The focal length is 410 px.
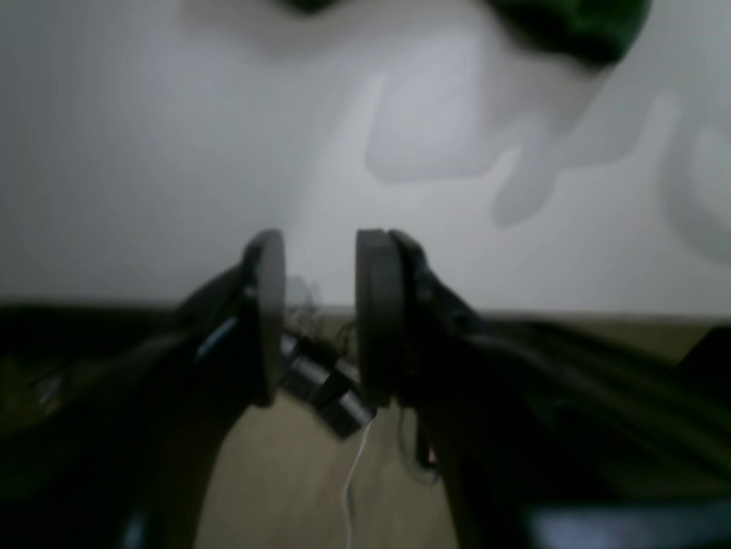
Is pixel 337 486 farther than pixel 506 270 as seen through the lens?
Yes

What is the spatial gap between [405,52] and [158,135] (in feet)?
0.322

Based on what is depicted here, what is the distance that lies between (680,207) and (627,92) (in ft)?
0.182

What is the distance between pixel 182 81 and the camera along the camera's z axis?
146 millimetres

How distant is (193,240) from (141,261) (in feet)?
0.068

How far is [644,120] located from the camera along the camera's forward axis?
18.4 centimetres

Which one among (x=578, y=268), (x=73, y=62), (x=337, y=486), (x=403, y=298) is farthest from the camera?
(x=337, y=486)

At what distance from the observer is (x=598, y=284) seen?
0.623 feet

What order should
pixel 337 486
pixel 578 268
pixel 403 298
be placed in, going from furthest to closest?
1. pixel 337 486
2. pixel 578 268
3. pixel 403 298

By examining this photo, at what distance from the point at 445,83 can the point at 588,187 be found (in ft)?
0.247

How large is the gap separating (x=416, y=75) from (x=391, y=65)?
0.010 meters

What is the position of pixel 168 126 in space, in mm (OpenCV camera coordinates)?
(-73, -55, 147)

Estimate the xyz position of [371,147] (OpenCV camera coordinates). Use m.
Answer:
(0.002, -0.049, 0.162)

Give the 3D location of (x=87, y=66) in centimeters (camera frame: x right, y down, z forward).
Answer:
(-9.9, -7.4, 13.9)

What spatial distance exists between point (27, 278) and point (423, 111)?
16.3cm

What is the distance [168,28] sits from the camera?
143 mm

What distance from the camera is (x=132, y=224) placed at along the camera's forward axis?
148mm

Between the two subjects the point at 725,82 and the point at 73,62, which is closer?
the point at 73,62

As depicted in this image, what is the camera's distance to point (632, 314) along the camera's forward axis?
0.640ft

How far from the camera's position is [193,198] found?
0.151m

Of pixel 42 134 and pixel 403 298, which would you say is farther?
pixel 42 134

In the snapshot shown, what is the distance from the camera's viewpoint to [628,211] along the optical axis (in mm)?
187

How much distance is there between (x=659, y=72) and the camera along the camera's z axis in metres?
0.183
